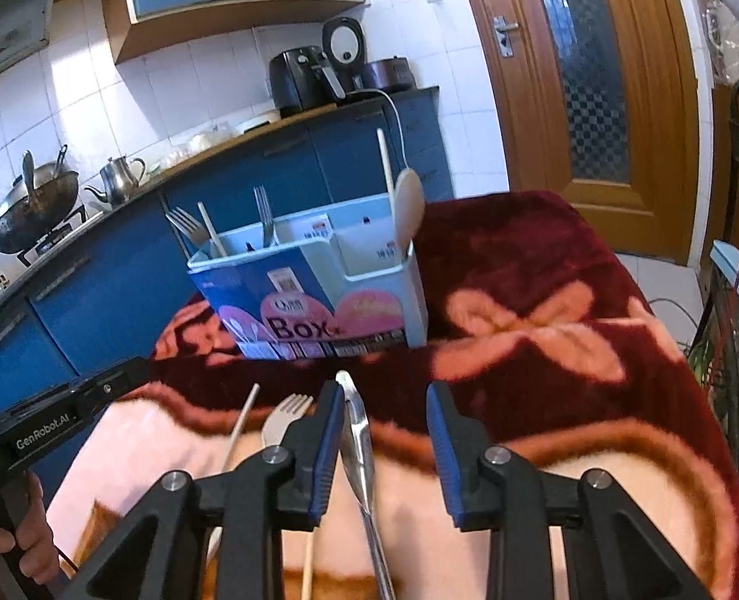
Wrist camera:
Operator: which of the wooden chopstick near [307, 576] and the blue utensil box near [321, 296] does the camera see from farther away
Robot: The blue utensil box
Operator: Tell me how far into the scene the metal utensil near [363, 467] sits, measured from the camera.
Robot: 18.7 centimeters
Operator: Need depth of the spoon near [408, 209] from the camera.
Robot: 20.3 centimeters
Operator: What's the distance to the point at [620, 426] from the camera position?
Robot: 15.4 centimeters
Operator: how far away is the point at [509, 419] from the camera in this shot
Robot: 19.1 centimeters
